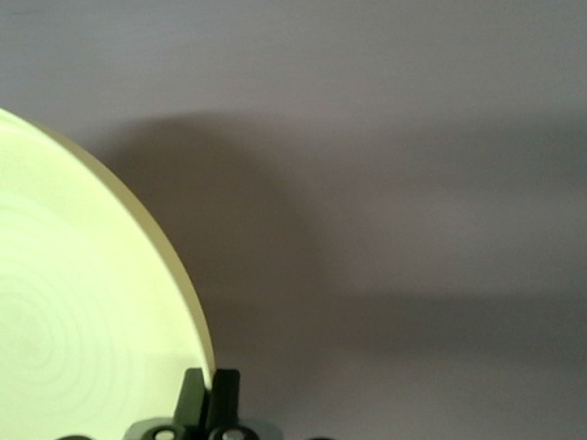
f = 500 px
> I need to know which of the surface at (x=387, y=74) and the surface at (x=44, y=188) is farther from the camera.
surface at (x=387, y=74)
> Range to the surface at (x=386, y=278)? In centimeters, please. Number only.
23.6
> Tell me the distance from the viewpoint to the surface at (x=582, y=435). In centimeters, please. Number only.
23.5
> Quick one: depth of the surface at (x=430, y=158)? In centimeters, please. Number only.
22.0
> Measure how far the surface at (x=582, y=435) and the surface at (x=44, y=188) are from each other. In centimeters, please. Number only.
24.9
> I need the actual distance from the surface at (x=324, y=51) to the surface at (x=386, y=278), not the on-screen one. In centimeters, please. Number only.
10.5
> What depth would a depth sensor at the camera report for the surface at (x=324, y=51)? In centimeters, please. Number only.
21.8
